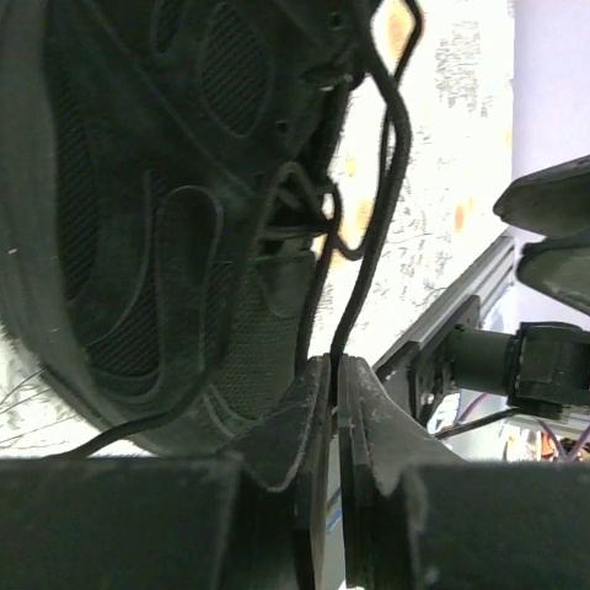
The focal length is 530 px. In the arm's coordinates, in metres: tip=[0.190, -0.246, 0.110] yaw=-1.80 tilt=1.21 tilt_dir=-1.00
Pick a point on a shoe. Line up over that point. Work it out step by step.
Shoe: pixel (151, 111)
Where the gripper would land: (246, 353)
Gap right in the picture: about -0.025 m
Gap up in the picture: about 0.069 m
Picture right, in the arm's axes = (cos(yaw), sin(yaw)) = (cos(-1.80), sin(-1.80)) = (-0.227, -0.974)
Picture up, in the arm's axes = (-sin(yaw), cos(yaw)) = (0.974, -0.227)
Move = gap right * picture right + gap up * picture up = -0.025 * (-0.227, -0.974) + 0.069 * (0.974, -0.227) = (0.073, 0.009) m
New position = tip + move = (0.190, -0.246) + (0.073, 0.009) = (0.263, -0.237) m
Distance to move = sqrt(0.073^2 + 0.009^2) = 0.074 m
Lined up already (within 0.02 m)? 0.074 >= 0.02, so no
